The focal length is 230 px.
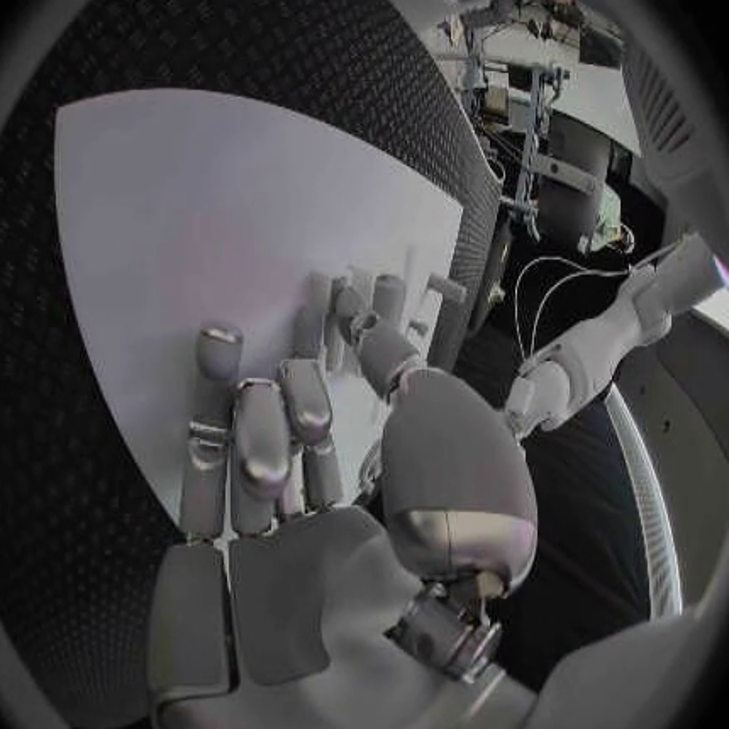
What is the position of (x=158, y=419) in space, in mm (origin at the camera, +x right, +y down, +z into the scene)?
(-91, 19, 73)

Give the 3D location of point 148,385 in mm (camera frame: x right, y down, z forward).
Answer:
(-88, 6, 66)

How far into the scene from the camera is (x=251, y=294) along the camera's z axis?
96 millimetres

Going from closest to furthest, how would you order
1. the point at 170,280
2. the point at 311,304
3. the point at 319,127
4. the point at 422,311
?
the point at 170,280 < the point at 319,127 < the point at 311,304 < the point at 422,311

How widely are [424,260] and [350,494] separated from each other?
0.280m

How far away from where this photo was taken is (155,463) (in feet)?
0.246

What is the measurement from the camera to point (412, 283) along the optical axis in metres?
0.228

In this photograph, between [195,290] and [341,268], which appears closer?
[195,290]

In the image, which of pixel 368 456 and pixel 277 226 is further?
pixel 368 456

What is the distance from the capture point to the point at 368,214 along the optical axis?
0.465ft

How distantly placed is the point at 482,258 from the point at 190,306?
25.48 inches

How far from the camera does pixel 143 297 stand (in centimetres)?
5.6

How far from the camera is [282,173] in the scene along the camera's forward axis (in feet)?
0.281

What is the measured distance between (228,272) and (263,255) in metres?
0.018

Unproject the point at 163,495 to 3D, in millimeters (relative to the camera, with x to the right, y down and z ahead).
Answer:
(-106, 56, 82)

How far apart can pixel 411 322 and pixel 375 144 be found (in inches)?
5.84

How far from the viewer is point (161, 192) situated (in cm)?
5.0

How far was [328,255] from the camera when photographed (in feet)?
0.416

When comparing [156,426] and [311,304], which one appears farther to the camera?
[311,304]

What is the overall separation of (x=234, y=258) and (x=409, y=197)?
0.496ft

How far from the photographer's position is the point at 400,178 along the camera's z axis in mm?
156

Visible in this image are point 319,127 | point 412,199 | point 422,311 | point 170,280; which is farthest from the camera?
point 422,311

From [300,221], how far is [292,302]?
1.39 inches
